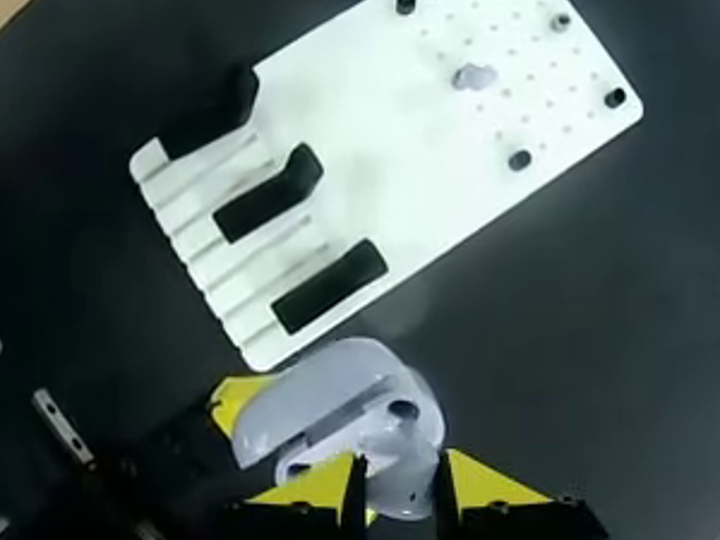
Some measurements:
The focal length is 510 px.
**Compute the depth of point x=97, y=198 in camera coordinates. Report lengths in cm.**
30.2 centimeters

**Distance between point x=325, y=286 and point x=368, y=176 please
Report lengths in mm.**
70 millimeters

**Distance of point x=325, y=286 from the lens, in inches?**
10.6 inches

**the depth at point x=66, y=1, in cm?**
30.3 centimeters

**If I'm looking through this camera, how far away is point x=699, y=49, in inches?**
11.2 inches

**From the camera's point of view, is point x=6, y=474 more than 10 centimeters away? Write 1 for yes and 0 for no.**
1

